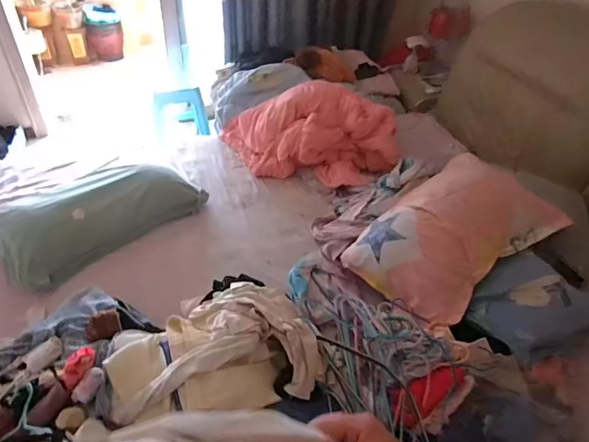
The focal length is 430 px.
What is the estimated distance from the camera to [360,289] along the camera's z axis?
4.602ft

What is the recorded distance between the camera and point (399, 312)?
1202 millimetres

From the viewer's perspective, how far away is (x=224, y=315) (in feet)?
3.590

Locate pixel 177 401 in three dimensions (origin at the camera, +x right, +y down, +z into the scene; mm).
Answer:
(-262, 402, 945)

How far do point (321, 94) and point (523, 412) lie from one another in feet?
4.392

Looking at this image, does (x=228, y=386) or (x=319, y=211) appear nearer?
(x=228, y=386)

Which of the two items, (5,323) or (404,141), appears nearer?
(5,323)

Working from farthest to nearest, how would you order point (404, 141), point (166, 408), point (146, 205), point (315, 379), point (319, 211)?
point (404, 141), point (319, 211), point (146, 205), point (315, 379), point (166, 408)

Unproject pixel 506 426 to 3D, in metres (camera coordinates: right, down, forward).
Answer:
(0.520, 0.505, 1.099)

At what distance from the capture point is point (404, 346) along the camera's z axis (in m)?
1.129

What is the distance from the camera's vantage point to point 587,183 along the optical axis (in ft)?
5.971

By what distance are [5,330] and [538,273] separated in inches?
63.58

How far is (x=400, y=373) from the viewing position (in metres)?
1.057

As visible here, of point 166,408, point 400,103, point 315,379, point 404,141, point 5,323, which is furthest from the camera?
point 400,103

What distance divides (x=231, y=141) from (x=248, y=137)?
11.7 cm

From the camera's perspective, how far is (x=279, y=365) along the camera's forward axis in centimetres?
106.5

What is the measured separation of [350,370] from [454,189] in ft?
2.339

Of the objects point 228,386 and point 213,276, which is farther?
point 213,276

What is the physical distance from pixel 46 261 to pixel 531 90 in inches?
78.13

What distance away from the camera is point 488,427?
1.096 m

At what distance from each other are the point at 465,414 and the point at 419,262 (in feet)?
1.306

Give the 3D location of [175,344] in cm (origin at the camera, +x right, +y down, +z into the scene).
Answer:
(-29.5, 30.3, 104.6)

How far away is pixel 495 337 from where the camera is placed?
1.167 metres
